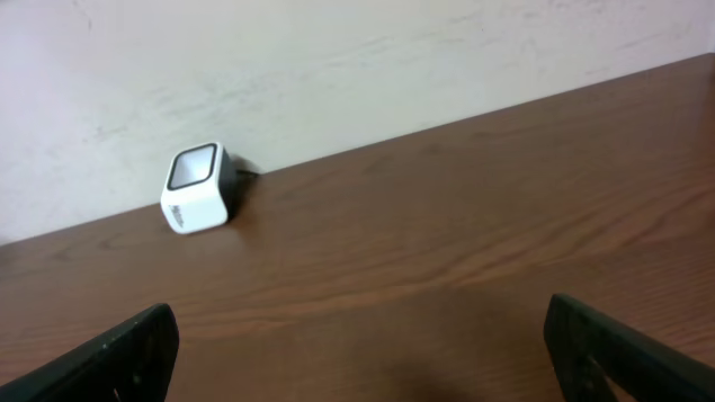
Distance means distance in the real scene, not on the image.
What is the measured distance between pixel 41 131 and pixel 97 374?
718mm

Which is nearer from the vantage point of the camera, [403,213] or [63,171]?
[403,213]

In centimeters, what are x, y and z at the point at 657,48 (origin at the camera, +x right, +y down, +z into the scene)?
(45.6, -23.2, 55.3)

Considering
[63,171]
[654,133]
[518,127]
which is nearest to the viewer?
[654,133]

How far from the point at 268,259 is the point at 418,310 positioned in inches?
7.56

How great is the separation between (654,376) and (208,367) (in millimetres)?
325

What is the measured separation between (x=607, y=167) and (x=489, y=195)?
0.124 metres

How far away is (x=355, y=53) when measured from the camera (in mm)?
542

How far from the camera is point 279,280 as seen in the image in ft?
1.245

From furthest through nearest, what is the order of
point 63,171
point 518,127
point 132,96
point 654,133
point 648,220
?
point 63,171 > point 132,96 > point 518,127 > point 654,133 > point 648,220

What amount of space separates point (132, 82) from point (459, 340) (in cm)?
58.3

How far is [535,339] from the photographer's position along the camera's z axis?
25.0 centimetres

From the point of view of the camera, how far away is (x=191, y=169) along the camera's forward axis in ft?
1.710

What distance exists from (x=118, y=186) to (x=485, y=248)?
2.065 ft

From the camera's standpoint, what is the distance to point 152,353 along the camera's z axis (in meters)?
0.083

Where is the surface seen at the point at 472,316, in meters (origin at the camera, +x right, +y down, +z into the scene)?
(0.088, 0.088, 0.279)

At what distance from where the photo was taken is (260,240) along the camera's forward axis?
45.5 cm

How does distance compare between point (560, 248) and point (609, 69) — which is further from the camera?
point (609, 69)

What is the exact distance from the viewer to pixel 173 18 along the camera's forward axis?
20.09 inches

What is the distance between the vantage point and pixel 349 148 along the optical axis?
620mm

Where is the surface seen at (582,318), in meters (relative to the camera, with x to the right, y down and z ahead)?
(0.050, 0.026, 0.080)

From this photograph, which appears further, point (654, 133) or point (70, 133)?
point (70, 133)

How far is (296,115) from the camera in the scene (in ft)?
1.928
